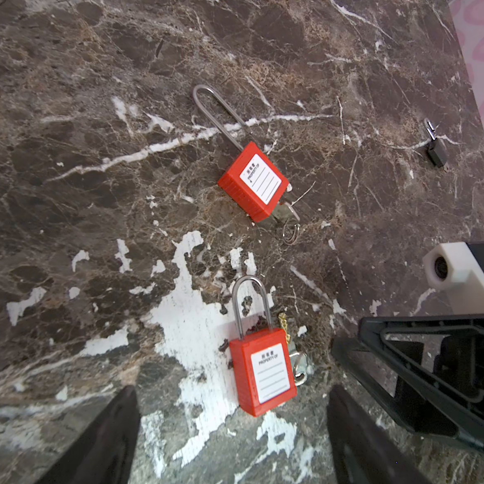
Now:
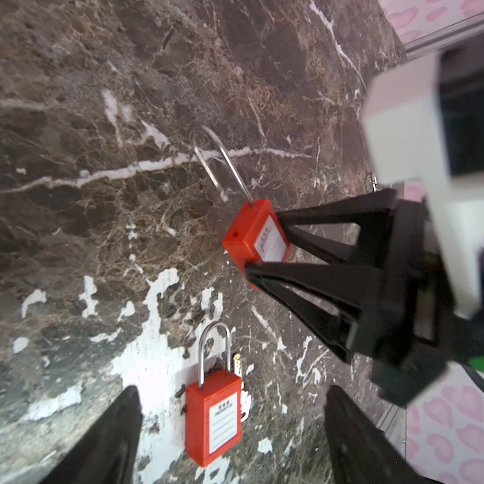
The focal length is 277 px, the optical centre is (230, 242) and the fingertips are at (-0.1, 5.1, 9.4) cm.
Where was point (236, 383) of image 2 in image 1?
[277, 334]
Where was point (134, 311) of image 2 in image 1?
[164, 268]
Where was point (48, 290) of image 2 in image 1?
[90, 251]
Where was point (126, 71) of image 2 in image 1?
[128, 80]
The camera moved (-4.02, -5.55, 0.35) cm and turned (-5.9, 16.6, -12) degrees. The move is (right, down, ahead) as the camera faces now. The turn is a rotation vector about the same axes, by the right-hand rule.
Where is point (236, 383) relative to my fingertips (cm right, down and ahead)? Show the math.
Same point in image 1: (277, 334)
Lens distortion: small
With the camera's turn undone = (277, 334) rotated by (5.9, -16.6, 12) degrees = (180, 303)
Disparity in y = 303 − 383 = -80 px
Pixels from centre = 303 − 242 = 61 px
Depth = (focal length × move down − pixels from centre × move ahead) / disparity = (277 × (-5.55) − 61 × 0.35) / (-80) = (-1537.35 − 21.35) / (-80) = -1558.7 / (-80) = 19.5 cm
Right of the camera ≈ 0.5 cm
Down from the camera ≈ 9.3 cm
Offset = (right, down, depth) − fingertips = (0.5, 9.3, 19.5) − (-0.1, 5.1, 9.4) = (0.6, 4.2, 10.1) cm
Would closing now pinch that exact spot? no
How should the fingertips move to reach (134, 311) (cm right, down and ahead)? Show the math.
Same point in image 1: (164, 268)
Lens distortion: small
With the camera's turn undone = (164, 268) rotated by (5.9, -16.6, 12) degrees = (69, 216)
Disparity in y = 216 − 311 = -95 px
Pixels from centre = 216 − 242 = -26 px
Depth = (focal length × move down − pixels from centre × move ahead) / disparity = (277 × (-5.55) − (-26) × 0.35) / (-95) = (-1537.35 − (-9.1)) / (-95) = -1528.25 / (-95) = 16.1 cm
Right of the camera ≈ -5.6 cm
Down from the camera ≈ 3.7 cm
Offset = (right, down, depth) − fingertips = (-5.6, 3.7, 16.1) − (-0.1, 5.1, 9.4) = (-5.5, -1.4, 6.7) cm
Would closing now pinch that exact spot? no
